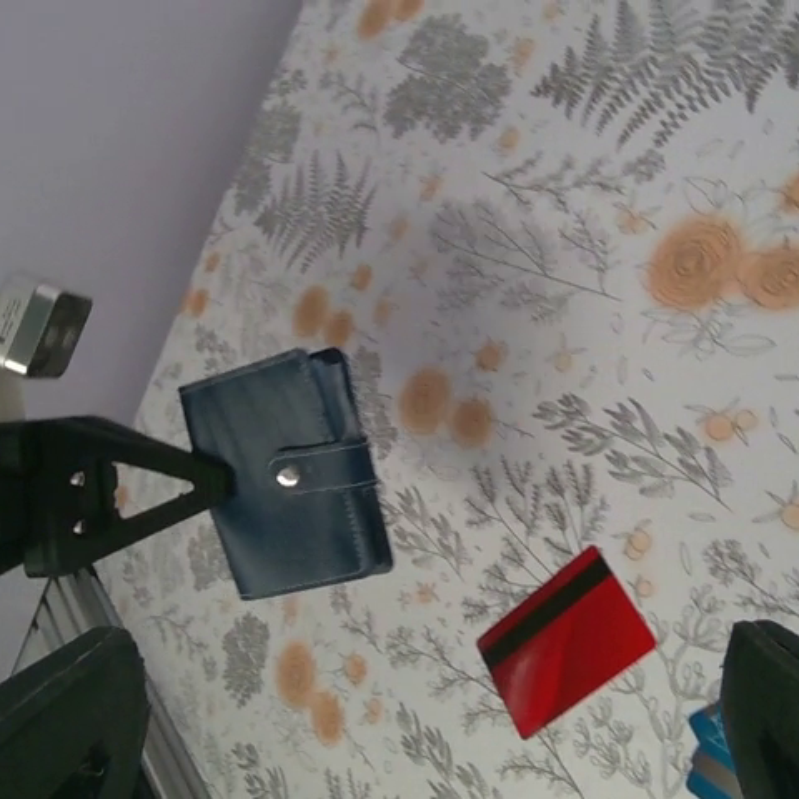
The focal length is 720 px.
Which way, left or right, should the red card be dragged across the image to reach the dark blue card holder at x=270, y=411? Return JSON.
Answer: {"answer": "left"}
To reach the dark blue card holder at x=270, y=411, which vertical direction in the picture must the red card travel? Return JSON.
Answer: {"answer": "up"}
